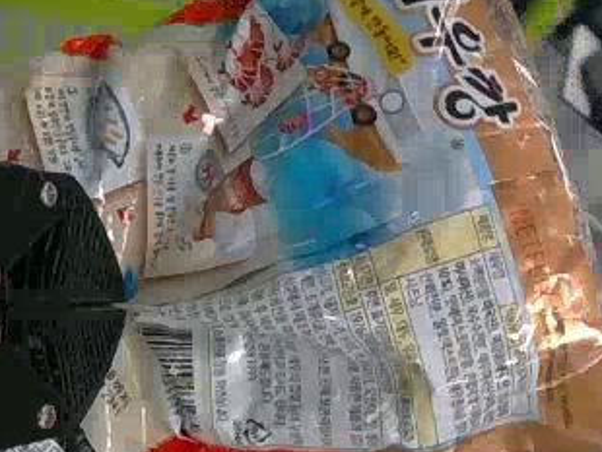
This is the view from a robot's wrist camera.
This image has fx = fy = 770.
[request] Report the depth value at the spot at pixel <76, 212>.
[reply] ~0.154 metres
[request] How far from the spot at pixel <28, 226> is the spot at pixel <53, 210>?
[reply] ~0.007 metres
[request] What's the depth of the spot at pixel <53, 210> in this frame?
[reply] ~0.147 metres
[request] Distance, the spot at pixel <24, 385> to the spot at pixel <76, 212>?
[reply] ~0.035 metres
